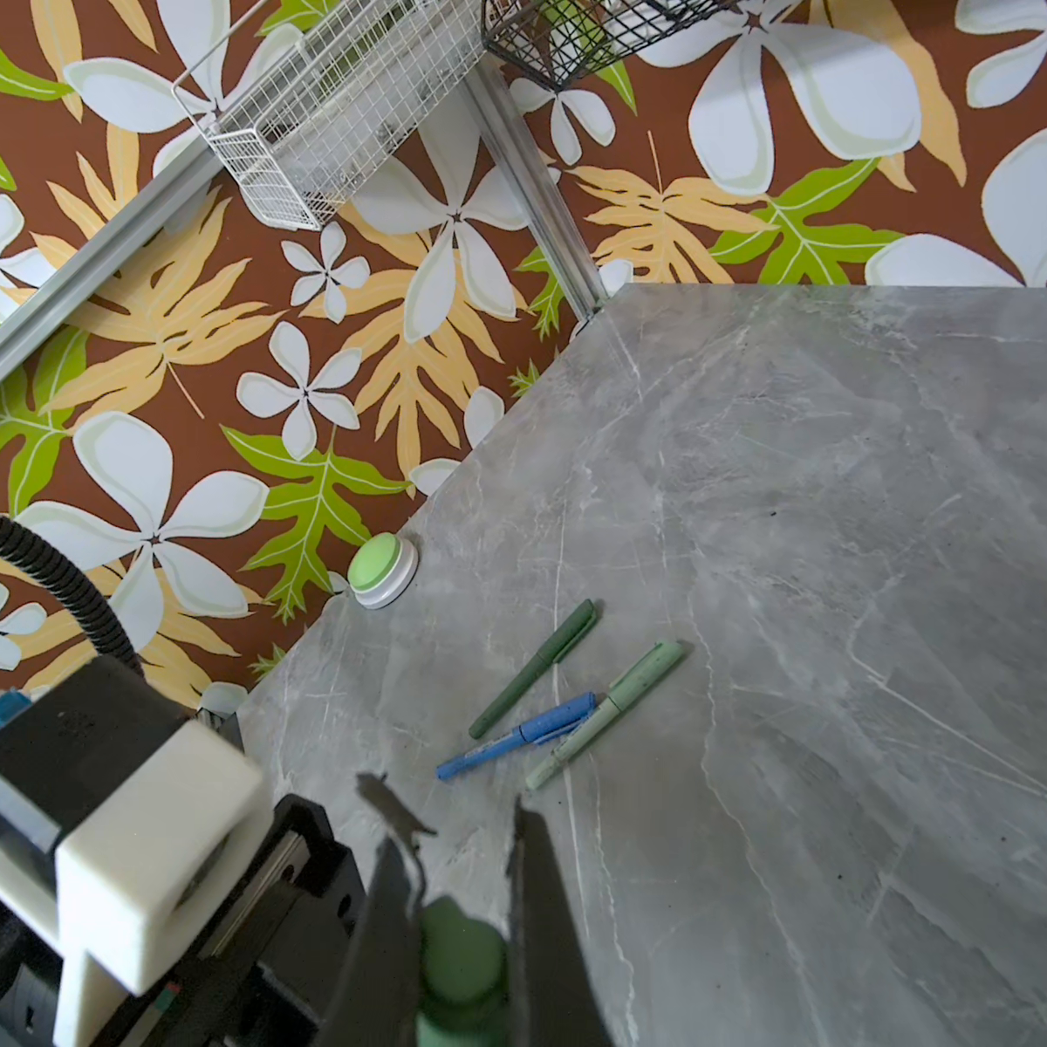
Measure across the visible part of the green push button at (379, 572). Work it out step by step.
Real span ≈ 8.7 cm
Opposite edges: (356, 601), (408, 539)
Span in pixels = sqrt((408 - 356)^2 + (601 - 539)^2) = 81 px
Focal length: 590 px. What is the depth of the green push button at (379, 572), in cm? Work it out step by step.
Depth = focal length * real span / span in pixels = 590 * 8.7 / 81 = 63.4 cm
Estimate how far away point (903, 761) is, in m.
0.298
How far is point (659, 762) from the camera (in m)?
0.371
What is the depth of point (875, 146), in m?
0.431
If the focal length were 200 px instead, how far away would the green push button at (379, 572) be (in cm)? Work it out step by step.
Depth = focal length * real span / span in pixels = 200 * 8.7 / 81 = 21.5 cm
